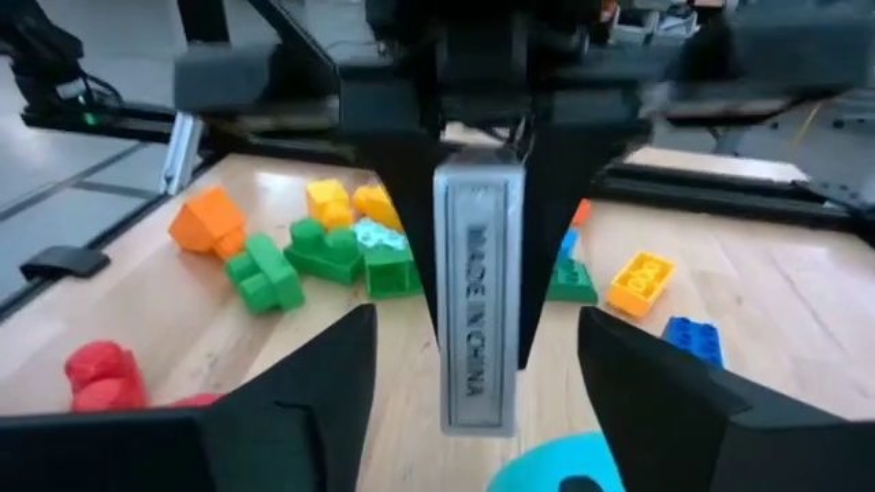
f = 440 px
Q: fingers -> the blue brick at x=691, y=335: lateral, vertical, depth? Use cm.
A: right: 16.3 centimetres, down: 10.7 centimetres, forward: 16.7 centimetres
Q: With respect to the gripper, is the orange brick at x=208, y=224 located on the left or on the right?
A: left
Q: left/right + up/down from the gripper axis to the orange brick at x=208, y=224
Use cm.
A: left: 19.2 centimetres, down: 4.8 centimetres
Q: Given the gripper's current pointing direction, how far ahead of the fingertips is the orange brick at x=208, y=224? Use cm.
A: 23.3 centimetres
